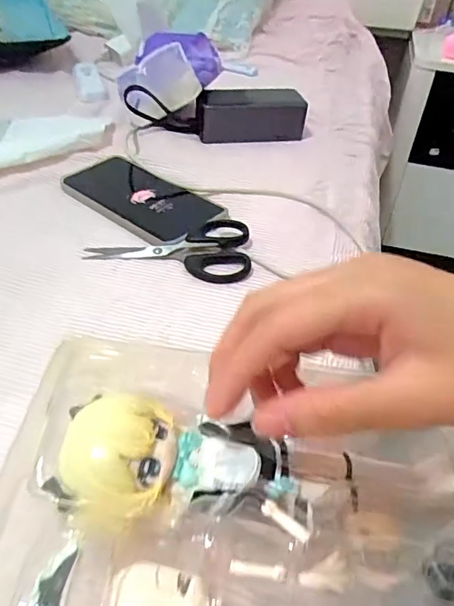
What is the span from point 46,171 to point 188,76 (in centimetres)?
19.3

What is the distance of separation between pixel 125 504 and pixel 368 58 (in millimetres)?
932

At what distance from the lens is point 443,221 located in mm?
1059

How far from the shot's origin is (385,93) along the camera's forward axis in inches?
32.40

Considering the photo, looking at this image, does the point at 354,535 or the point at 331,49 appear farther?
the point at 331,49

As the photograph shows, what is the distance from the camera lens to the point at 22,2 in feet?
2.252

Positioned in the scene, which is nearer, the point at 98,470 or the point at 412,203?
the point at 98,470

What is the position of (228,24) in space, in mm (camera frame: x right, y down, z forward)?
(3, -491, 841)

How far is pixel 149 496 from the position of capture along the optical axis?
18.9 centimetres

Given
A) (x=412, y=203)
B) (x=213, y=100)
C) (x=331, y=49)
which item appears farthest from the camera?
(x=412, y=203)

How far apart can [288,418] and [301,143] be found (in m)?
0.488

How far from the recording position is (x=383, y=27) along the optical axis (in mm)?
1060

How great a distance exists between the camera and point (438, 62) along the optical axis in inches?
35.09

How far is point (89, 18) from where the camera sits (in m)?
0.845

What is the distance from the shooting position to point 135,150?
535 mm

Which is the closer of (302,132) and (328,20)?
(302,132)

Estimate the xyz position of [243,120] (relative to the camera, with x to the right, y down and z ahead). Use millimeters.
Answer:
(20, -219, 573)

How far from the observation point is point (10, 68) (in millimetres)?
722

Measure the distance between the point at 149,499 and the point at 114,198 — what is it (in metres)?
0.325

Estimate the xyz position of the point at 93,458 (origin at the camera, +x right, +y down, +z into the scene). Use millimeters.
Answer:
(-52, 60, 186)

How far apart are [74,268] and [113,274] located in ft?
0.115

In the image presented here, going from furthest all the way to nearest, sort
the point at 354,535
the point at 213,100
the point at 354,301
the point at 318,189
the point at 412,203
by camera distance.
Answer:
the point at 412,203
the point at 213,100
the point at 318,189
the point at 354,535
the point at 354,301

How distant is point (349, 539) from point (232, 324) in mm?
92
